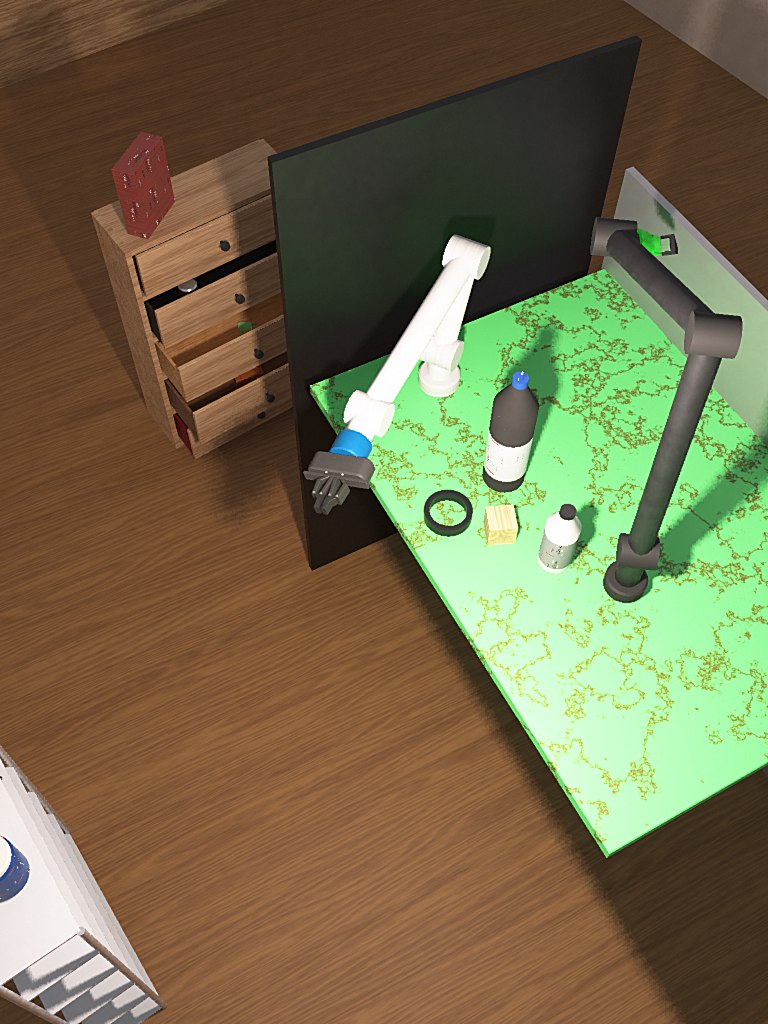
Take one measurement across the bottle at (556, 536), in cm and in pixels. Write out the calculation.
Actual span ≈ 6.5 cm
Edges: (543, 533), (577, 542)
Apparent span = √((577 − 543)² + (542 − 533)²) = 35 px
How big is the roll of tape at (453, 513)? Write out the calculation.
Actual span ≈ 9.4 cm
Edges: (424, 509), (471, 516)
Apparent span = √((471 − 424)² + (516 − 509)²) = 48 px
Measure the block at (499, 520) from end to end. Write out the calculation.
Actual span ≈ 7.3 cm
Edges: (499, 506), (501, 543)
Apparent span = √((501 − 499)² + (543 − 506)²) = 37 px
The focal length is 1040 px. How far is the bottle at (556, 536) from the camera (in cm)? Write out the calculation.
Distance from the camera = focal length × actual span ÷ apparent span = 1040 × 6.5 ÷ 35 = 193.1 cm
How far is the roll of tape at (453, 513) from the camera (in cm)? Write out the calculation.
Distance from the camera = focal length × actual span ÷ apparent span = 1040 × 9.4 ÷ 48 = 203.7 cm
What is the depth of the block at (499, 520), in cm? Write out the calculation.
Distance from the camera = focal length × actual span ÷ apparent span = 1040 × 7.3 ÷ 37 = 205.2 cm
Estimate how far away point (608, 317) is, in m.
2.423
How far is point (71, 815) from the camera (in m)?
2.708
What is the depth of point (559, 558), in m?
2.000
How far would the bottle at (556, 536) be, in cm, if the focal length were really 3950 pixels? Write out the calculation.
Distance from the camera = focal length × actual span ÷ apparent span = 3950 × 6.5 ÷ 35 = 733.6 cm
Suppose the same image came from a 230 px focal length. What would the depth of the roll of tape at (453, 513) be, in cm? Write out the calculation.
Distance from the camera = focal length × actual span ÷ apparent span = 230 × 9.4 ÷ 48 = 45.0 cm
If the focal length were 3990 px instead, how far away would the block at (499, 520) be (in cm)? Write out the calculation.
Distance from the camera = focal length × actual span ÷ apparent span = 3990 × 7.3 ÷ 37 = 787.2 cm
